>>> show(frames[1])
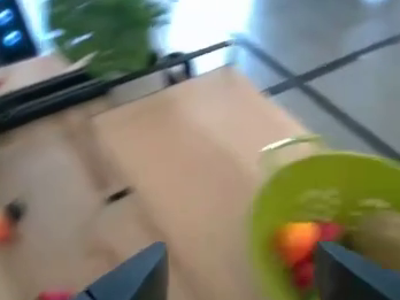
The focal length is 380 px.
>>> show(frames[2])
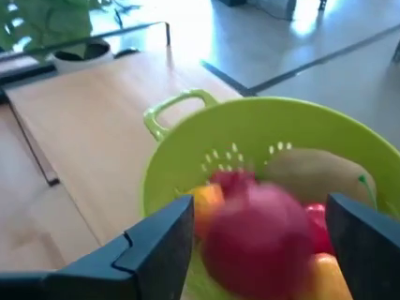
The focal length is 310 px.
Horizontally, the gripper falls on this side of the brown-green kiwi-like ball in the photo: left
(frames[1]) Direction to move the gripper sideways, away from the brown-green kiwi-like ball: left.
